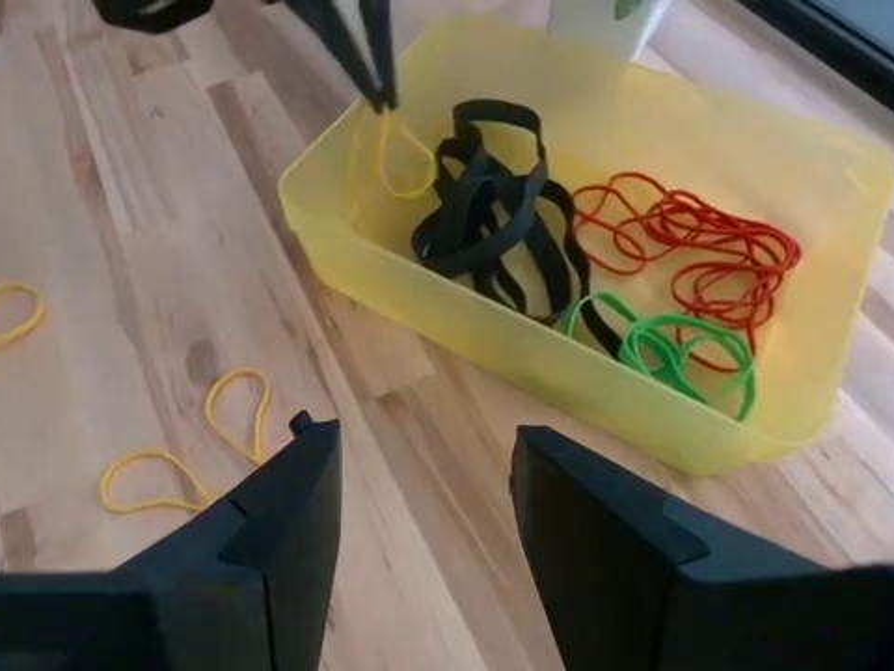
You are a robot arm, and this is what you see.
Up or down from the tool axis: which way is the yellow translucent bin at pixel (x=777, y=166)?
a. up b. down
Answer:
a. up
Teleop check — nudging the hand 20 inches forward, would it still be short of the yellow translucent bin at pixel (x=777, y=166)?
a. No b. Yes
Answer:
a. No
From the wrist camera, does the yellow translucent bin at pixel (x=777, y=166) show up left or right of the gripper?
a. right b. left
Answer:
a. right
